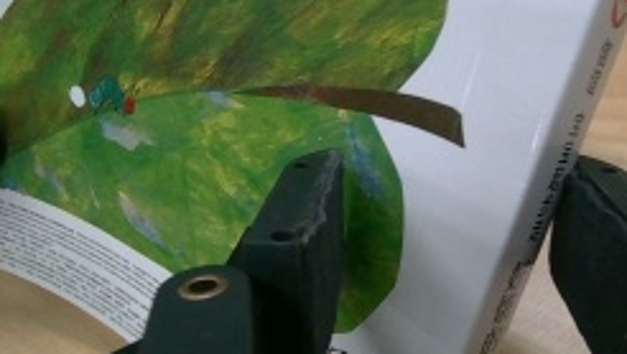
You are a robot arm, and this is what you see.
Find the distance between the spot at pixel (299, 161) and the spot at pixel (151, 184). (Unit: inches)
2.3 in
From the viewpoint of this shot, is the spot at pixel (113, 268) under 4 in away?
nope
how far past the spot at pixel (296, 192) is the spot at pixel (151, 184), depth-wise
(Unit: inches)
2.3 in
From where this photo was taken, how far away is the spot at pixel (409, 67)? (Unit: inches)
3.6 in
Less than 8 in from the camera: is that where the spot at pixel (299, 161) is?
yep
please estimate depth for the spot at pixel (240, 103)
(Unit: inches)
4.4 in
